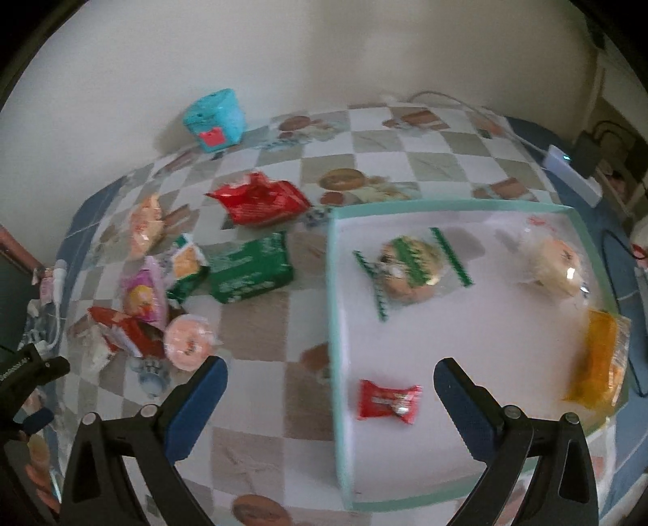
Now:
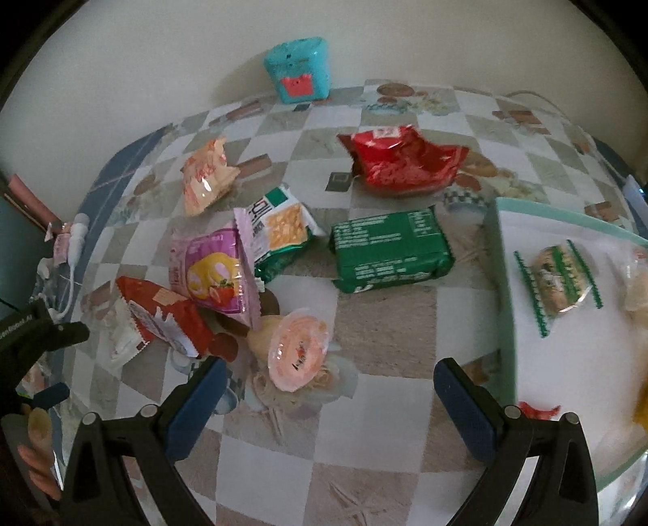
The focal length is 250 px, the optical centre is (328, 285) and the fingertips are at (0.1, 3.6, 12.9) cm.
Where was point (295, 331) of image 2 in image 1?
[183, 329]
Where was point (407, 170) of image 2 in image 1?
[257, 207]
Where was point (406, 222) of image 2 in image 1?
[257, 247]
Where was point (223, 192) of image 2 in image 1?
[157, 239]
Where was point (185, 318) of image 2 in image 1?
[130, 330]
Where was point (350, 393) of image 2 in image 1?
[229, 374]
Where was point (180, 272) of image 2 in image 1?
[125, 300]
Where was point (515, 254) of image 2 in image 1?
[355, 253]
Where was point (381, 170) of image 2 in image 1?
[241, 210]
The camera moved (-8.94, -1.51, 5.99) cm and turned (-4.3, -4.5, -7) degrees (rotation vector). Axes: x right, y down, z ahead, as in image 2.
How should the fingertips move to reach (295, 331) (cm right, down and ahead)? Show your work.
In image 1: (183, 329)
Lens distortion: too large to triangulate
Estimated depth ≈ 12.8 cm
Right of the camera = (x − centre x) × depth ÷ focal length = (295 − 328) × 12.8 ÷ 250 = -1.7 cm
Down from the camera = (y − centre y) × depth ÷ focal length = (331 − 285) × 12.8 ÷ 250 = 2.4 cm
Offset = (right, down, depth) − fingertips = (-1.7, 2.4, 12.8) − (0.1, 3.6, 12.9) = (-1.8, -1.2, -0.1) cm
If I closed now, would that point be between the fingertips? maybe
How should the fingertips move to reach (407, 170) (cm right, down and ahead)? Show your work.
In image 1: (257, 207)
Lens distortion: too large to triangulate
Estimated depth ≈ 14.7 cm
Right of the camera ≈ 5.2 cm
Down from the camera ≈ -7.6 cm
Offset = (right, down, depth) − fingertips = (5.2, -7.6, 14.7) − (0.1, 3.6, 12.9) = (5.1, -11.2, 1.8) cm
If I closed now, would that point be between the fingertips? no
